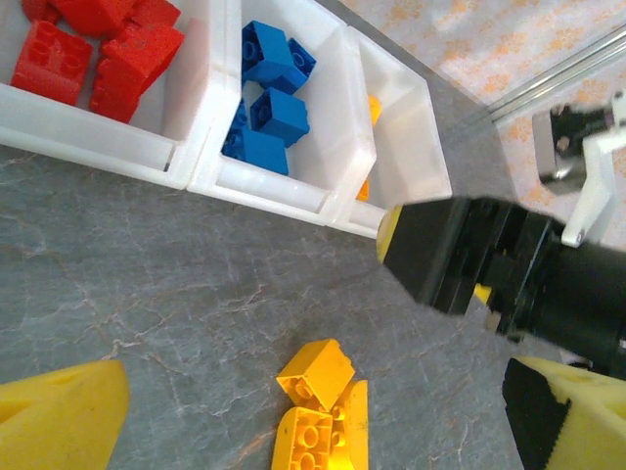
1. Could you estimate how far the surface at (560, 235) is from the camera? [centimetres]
The surface at (560, 235) sits about 18.3 centimetres away.
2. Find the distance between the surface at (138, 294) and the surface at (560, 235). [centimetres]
Straight line: 23.3 centimetres.
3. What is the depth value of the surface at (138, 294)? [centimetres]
Maybe 23.3 centimetres.
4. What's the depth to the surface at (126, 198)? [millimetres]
Approximately 248 millimetres.
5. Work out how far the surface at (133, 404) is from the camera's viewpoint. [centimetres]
Depth: 21.2 centimetres.
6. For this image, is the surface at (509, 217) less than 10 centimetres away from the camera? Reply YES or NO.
NO
